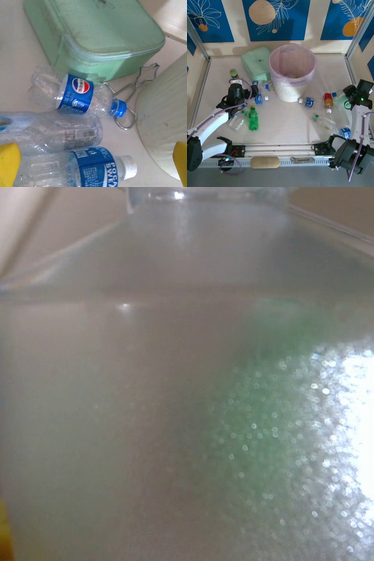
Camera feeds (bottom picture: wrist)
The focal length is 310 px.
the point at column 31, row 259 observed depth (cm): 44.6
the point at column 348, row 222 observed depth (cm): 25.8
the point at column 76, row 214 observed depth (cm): 41.6
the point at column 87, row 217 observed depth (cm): 40.4
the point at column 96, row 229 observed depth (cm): 39.2
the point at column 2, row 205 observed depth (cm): 44.3
